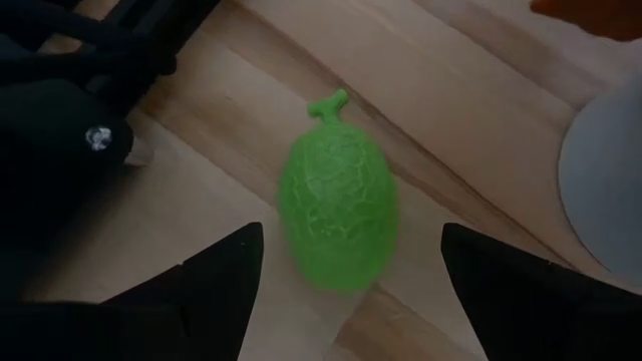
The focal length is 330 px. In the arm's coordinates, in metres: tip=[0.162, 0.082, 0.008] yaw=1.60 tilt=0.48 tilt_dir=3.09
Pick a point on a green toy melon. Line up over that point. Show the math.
Green toy melon: pixel (337, 191)
Going straight down, the gripper lands at: (352, 240)
Error right in the picture: about -0.005 m
Error up in the picture: about 0.017 m
Picture right, in the arm's axes = (cos(yaw), sin(yaw)) = (cos(1.60), sin(1.60)) = (-0.029, 1.000)
Picture up, in the arm's axes = (-sin(yaw), cos(yaw)) = (-1.000, -0.029)
Move = error right * picture right + error up * picture up = -0.005 * (-0.029, 1.000) + 0.017 * (-1.000, -0.029) = (-0.017, -0.005) m
Goal = tip + move = (0.162, 0.082) + (-0.017, -0.005) = (0.145, 0.077) m
Length of the move = sqrt((-0.017)^2 + (-0.005)^2) = 0.018 m
Already lined up (within 0.02 m)? 0.018 < 0.02, so yes
